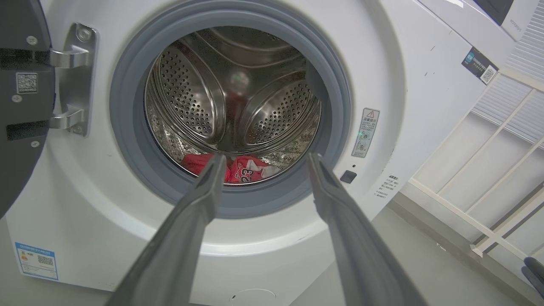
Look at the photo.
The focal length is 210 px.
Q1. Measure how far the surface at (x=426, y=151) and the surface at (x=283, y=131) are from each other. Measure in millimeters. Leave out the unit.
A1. 467

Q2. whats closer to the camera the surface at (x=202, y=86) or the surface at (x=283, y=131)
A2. surface at (x=202, y=86)

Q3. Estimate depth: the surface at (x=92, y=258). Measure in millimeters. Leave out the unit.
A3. 383

